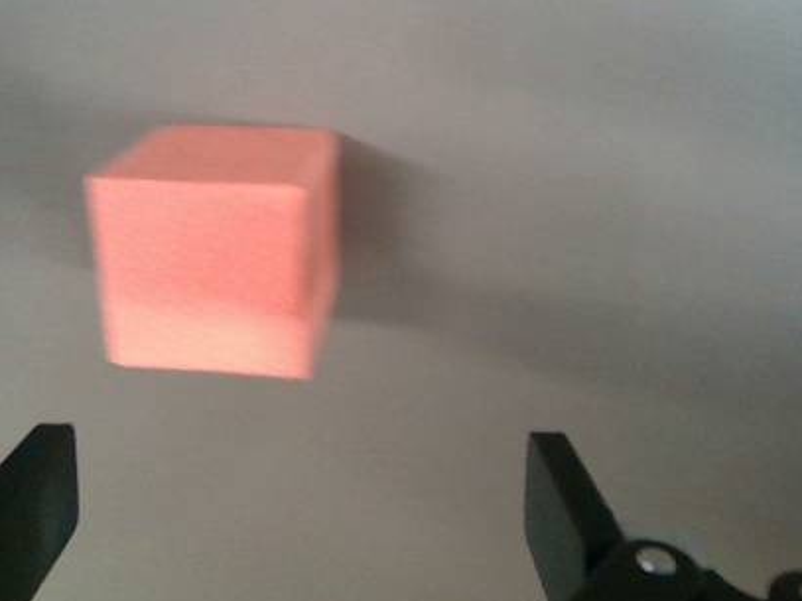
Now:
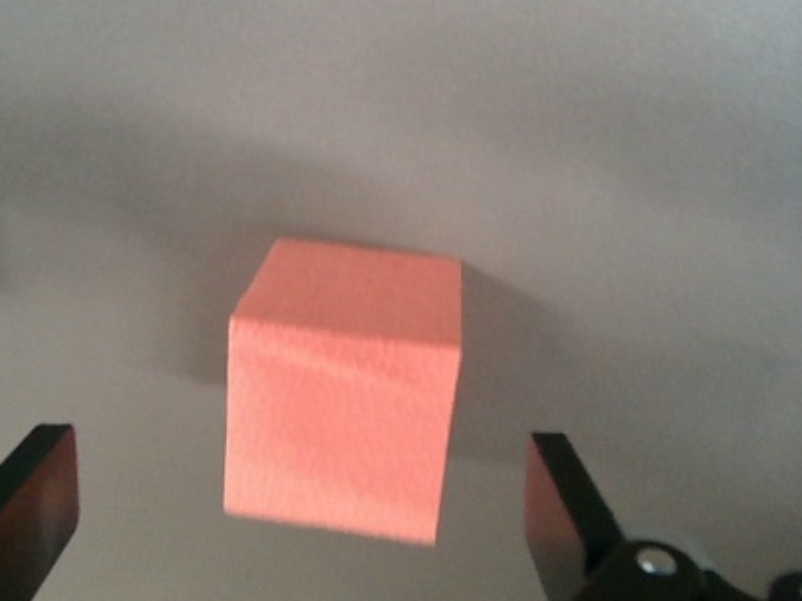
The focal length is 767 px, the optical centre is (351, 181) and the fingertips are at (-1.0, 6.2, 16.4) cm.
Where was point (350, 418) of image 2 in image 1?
[212, 257]
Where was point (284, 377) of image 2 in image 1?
[148, 225]
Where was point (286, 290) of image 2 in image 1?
[158, 159]
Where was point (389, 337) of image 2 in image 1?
[241, 185]
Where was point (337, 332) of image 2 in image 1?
[193, 183]
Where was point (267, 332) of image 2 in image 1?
[129, 188]
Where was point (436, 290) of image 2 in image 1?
[302, 150]
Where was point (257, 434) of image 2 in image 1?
[128, 280]
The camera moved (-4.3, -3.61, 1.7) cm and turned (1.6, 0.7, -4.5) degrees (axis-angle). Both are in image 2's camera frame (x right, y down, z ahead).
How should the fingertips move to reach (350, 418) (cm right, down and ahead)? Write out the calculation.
Same point in image 1: (212, 257)
Lens distortion: small
Without the rotation = (212, 257) rotated by (-1.6, -0.7, 4.5) degrees = (195, 267)
Parallax in x = 195 - 350 = -155 px
Pixels from centre = 195 - 351 = -156 px
Depth = (focal length * move right - pixels from centre * move ahead) / parallax = (767 * (-4.3) - (-156) * 1.7) / (-155) = (-3298.1 - (-265.2)) / (-155) = -3032.9 / (-155) = 19.6 cm
Right of the camera = (x - centre x) * depth / focal length = (350 - 351) * 19.6 / 767 = 0.0 cm
Down from the camera = (y - centre y) * depth / focal length = (418 - 181) * 19.6 / 767 = 6.1 cm
Offset = (right, down, depth) - fingertips = (0.0, 6.1, 19.6) - (-1.0, 6.2, 16.4) = (1.0, -0.1, 3.2) cm
Between the fingers? no
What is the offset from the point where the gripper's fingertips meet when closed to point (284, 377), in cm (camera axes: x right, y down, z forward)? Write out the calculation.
Same point in image 1: (148, 225)
Lens distortion: small
Without the rotation = (148, 225) rotated by (-1.6, -0.7, 4.5) degrees = (134, 230)
Parallax in x = 134 - 284 = -150 px
Pixels from centre = 134 - 351 = -217 px
Depth = (focal length * move right - pixels from centre * move ahead) / parallax = (767 * (-4.3) - (-217) * 1.7) / (-150) = (-3298.1 - (-368.9)) / (-150) = -2929.2 / (-150) = 19.5 cm
Right of the camera = (x - centre x) * depth / focal length = (284 - 351) * 19.5 / 767 = -1.7 cm
Down from the camera = (y - centre y) * depth / focal length = (377 - 181) * 19.5 / 767 = 5.0 cm
Offset = (right, down, depth) - fingertips = (-1.7, 5.0, 19.5) - (-1.0, 6.2, 16.4) = (-0.7, -1.2, 3.1) cm
Between the fingers? no
